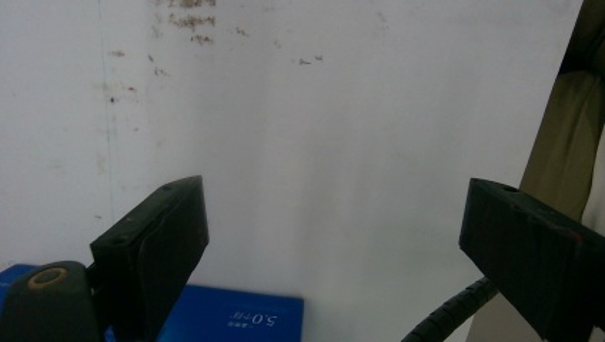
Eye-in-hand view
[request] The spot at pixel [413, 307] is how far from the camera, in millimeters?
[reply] I'd estimate 249 millimeters.
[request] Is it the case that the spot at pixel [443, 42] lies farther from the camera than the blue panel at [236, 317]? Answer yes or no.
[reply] No.
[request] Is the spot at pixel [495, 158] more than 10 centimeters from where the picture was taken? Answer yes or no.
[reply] Yes.
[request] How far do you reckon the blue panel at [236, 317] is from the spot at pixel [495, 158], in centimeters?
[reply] It's about 21.7 centimeters.
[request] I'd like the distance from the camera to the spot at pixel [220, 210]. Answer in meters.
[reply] It's roughly 0.235 meters from the lens.
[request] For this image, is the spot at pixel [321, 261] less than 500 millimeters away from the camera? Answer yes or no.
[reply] Yes.
